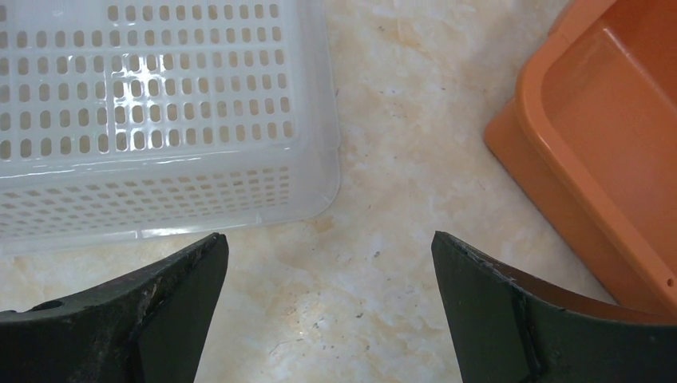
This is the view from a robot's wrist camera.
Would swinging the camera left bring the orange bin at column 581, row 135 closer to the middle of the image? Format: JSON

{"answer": "no"}

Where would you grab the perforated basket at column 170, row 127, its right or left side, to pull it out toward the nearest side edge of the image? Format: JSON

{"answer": "left"}

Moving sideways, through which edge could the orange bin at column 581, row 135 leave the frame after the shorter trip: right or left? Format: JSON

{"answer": "right"}

